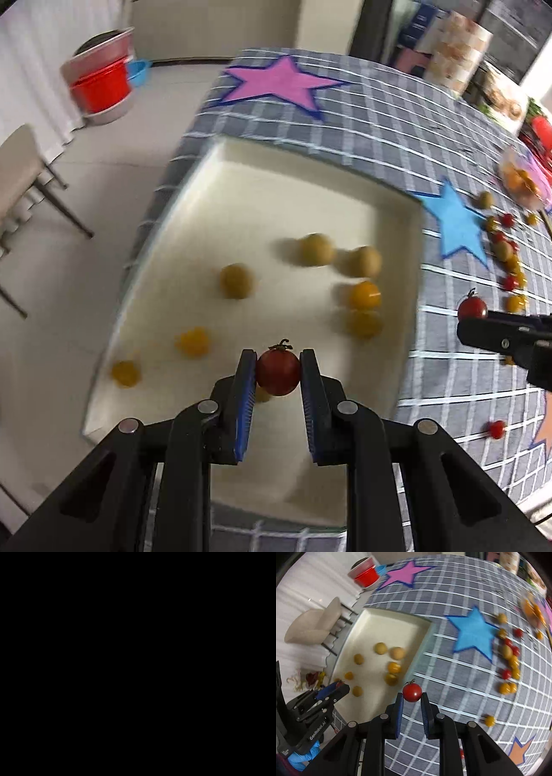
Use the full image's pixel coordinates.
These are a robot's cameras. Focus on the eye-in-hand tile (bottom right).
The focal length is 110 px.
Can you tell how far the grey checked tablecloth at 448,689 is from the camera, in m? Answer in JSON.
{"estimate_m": 0.178}

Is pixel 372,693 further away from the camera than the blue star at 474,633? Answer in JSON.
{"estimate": true}

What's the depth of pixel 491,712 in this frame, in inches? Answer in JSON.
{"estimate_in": 5.7}

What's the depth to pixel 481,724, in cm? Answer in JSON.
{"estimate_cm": 14.7}

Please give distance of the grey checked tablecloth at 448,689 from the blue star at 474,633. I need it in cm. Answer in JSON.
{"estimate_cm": 12.4}

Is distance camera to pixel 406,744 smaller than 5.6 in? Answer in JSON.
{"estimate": false}

